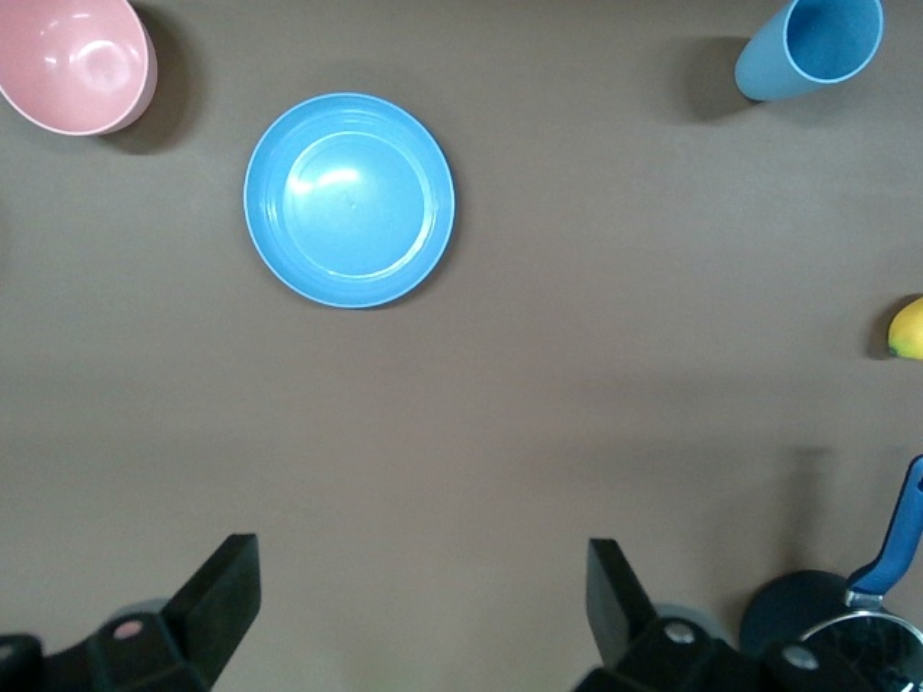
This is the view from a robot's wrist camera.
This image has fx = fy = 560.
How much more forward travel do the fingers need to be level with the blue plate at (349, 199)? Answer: Approx. 401 mm.
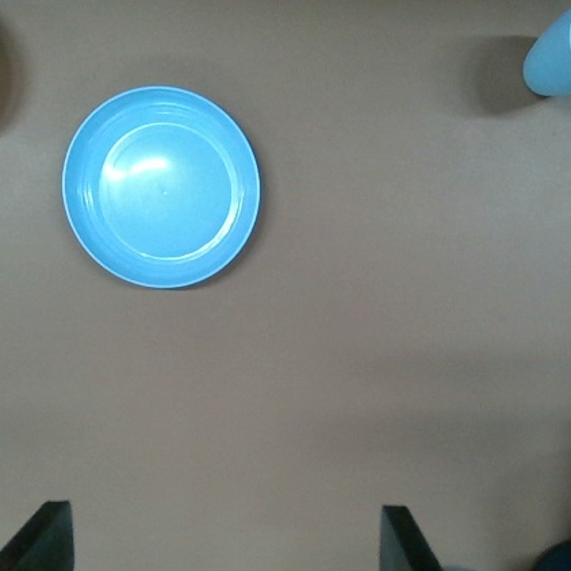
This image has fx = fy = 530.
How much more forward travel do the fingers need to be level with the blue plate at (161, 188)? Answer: Approx. 401 mm.
